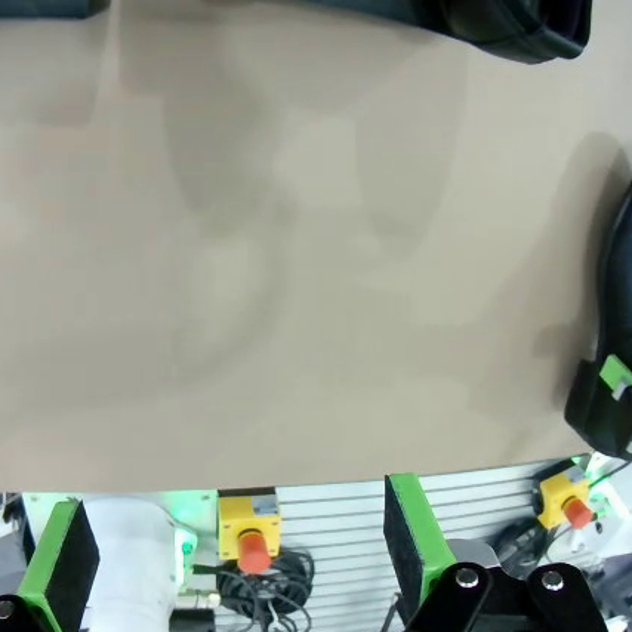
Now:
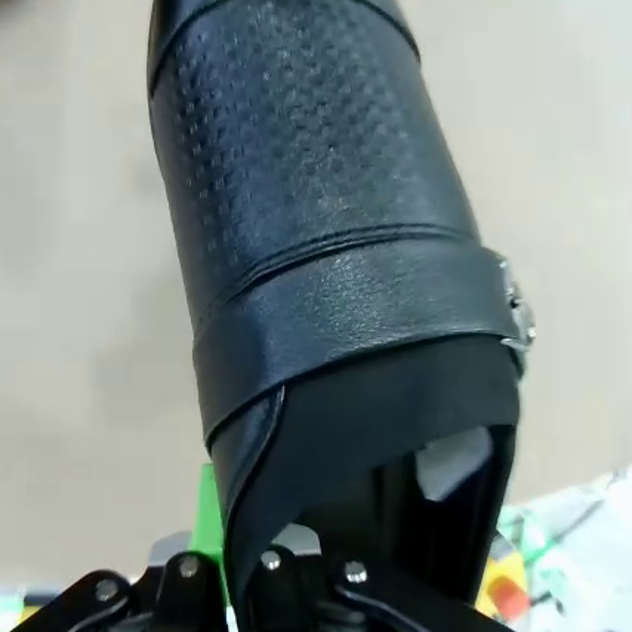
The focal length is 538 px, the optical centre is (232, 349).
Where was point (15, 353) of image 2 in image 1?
[372, 307]
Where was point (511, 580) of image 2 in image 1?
[579, 500]
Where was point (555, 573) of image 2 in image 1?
[602, 500]
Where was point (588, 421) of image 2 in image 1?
out of view
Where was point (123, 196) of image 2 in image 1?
[479, 208]
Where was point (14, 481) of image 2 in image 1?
[333, 402]
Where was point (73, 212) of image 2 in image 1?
[445, 212]
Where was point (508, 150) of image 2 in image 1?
out of view
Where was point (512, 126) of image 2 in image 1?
out of view
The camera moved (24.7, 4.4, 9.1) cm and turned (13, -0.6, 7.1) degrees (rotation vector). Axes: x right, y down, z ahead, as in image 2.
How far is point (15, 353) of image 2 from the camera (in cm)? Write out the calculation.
In image 1: (372, 307)
Lens distortion: too large to triangulate
Depth ≈ 31.2 cm
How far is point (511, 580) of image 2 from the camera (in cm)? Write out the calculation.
In image 1: (579, 500)
Lens distortion: too large to triangulate
Depth ≈ 50.3 cm
